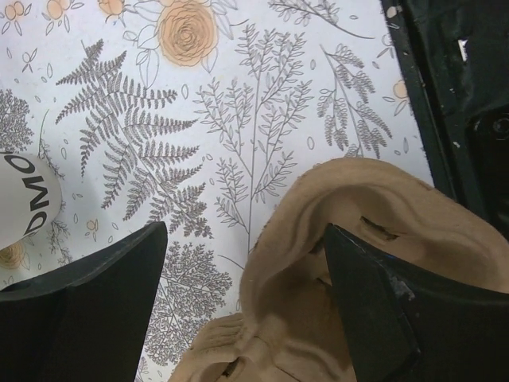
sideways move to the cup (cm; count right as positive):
-14.9
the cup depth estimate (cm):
21.2
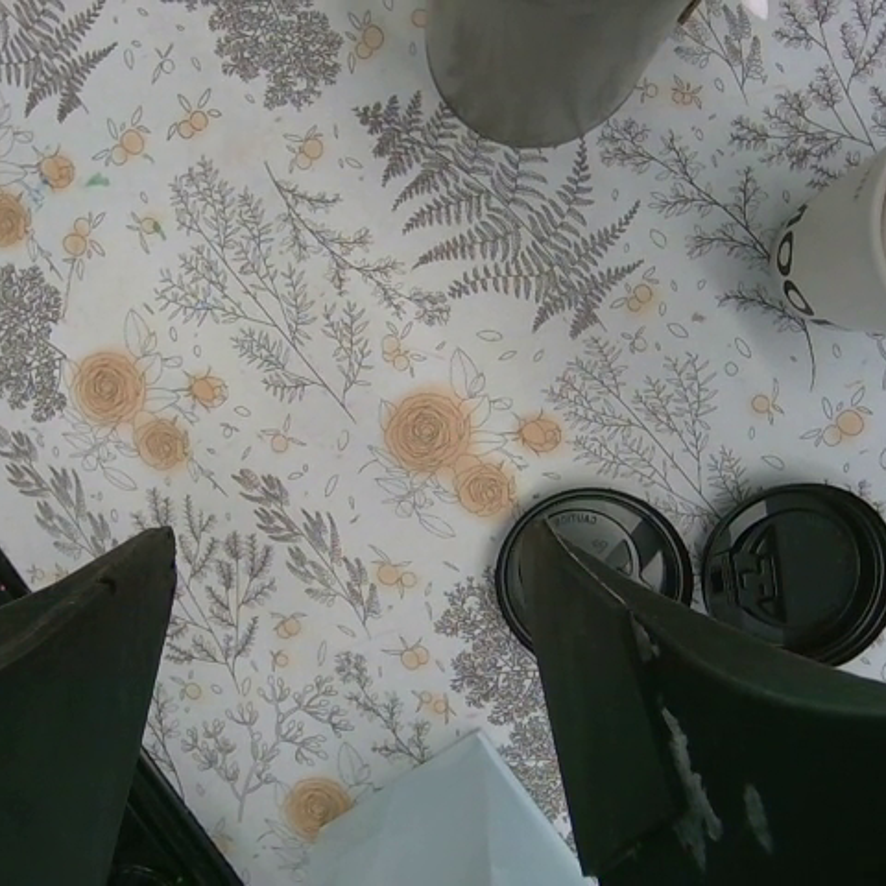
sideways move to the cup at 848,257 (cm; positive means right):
18.0
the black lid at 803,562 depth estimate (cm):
35.0
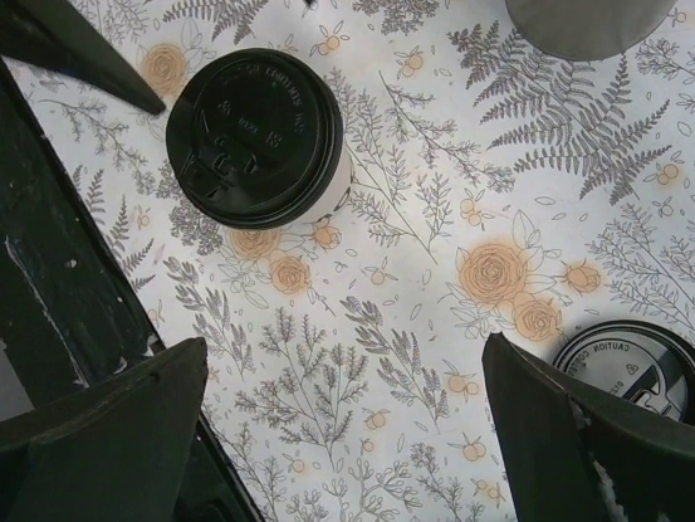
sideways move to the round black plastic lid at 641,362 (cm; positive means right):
18.2
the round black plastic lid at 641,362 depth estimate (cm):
30.5
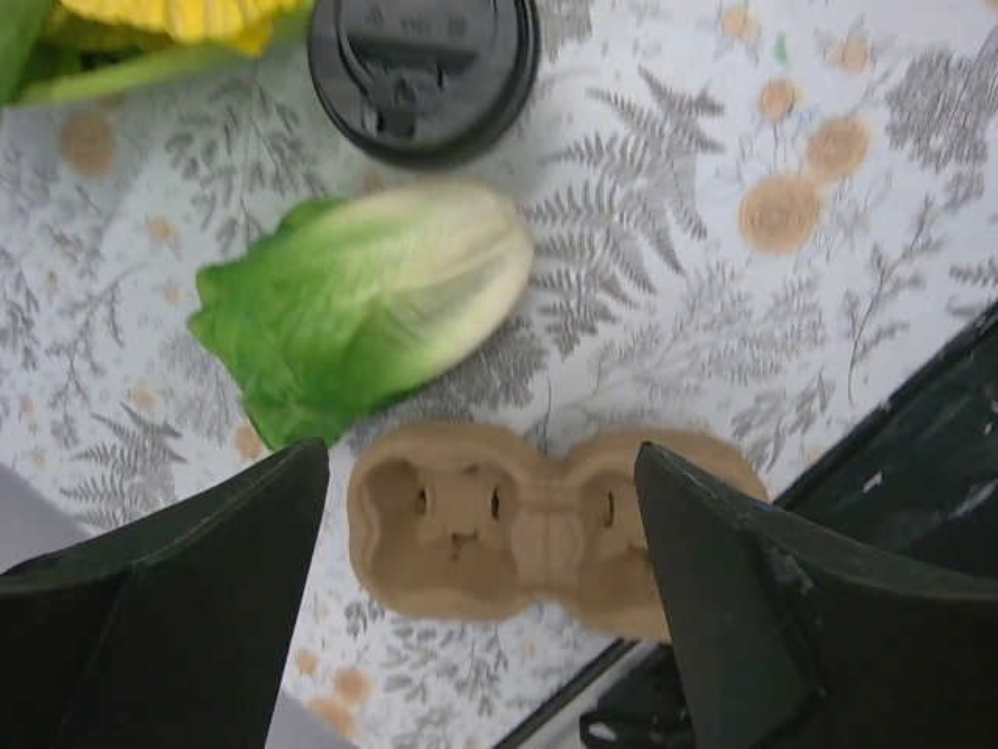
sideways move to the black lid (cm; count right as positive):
-2.2
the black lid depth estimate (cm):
22.3
